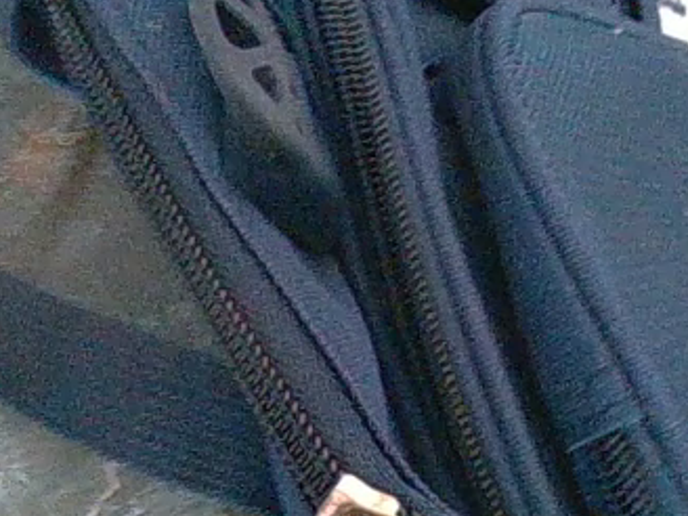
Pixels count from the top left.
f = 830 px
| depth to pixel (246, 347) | 9.9 cm |
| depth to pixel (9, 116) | 19.0 cm |
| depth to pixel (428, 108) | 13.0 cm |
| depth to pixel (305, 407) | 9.5 cm |
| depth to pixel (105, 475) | 17.9 cm |
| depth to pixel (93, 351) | 16.4 cm |
